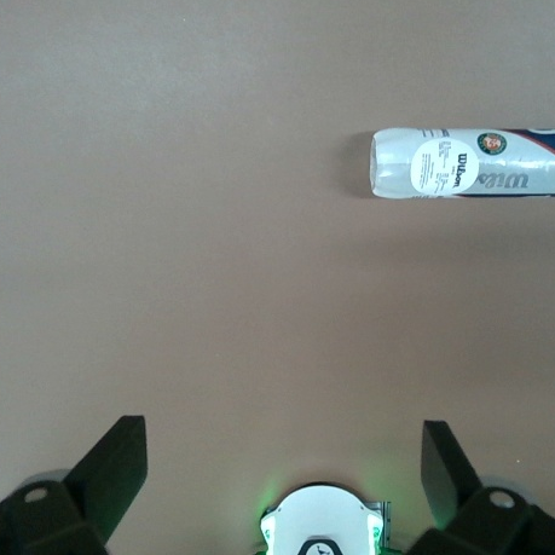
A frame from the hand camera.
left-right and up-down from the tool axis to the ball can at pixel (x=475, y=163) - right by 174 millimetres, up by 142 millimetres
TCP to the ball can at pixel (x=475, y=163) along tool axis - 326 millimetres
